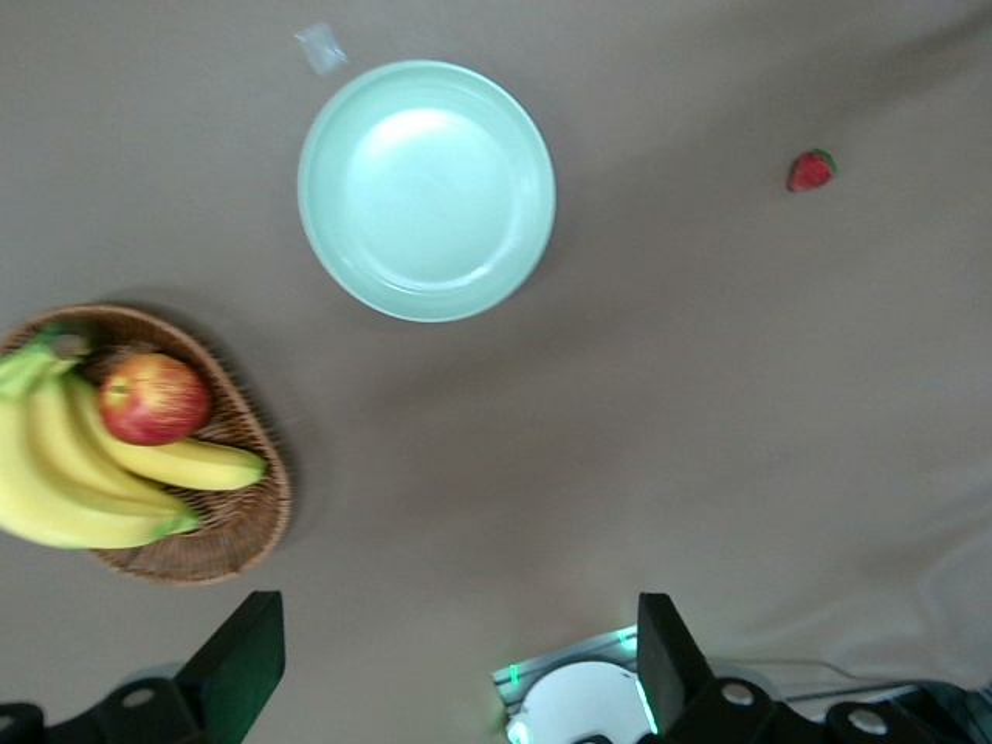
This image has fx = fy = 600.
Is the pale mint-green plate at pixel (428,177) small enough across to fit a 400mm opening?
yes

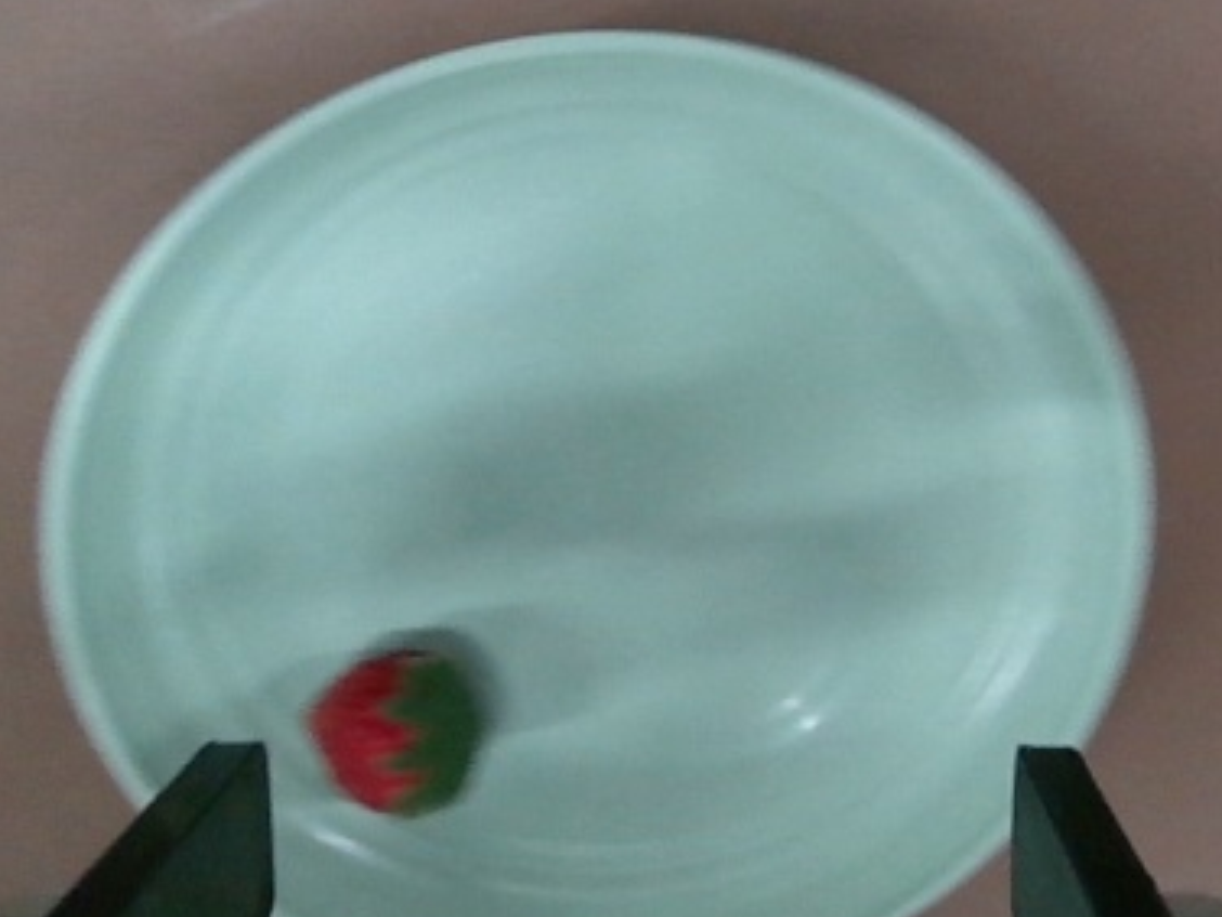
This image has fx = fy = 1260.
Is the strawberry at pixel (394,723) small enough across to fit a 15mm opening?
no

